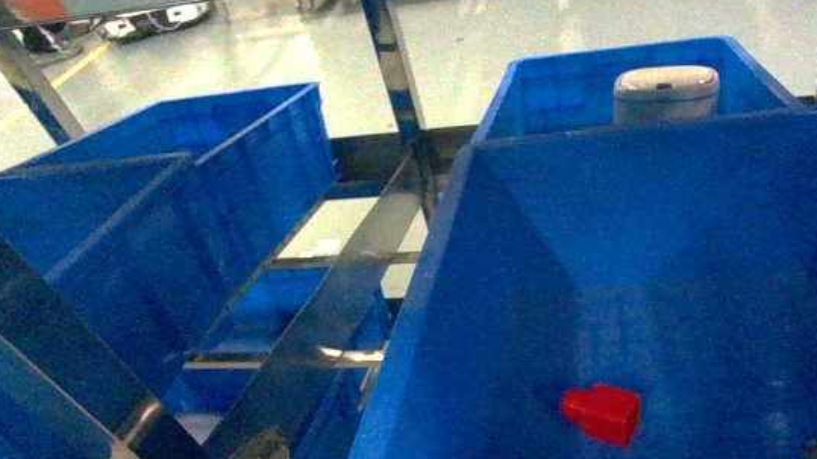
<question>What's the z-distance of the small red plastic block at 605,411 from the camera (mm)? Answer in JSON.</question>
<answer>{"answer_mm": 465}</answer>
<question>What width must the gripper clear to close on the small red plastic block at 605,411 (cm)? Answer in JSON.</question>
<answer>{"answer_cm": 4.0}</answer>
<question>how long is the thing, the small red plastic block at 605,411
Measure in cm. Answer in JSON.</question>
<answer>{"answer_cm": 6.0}</answer>
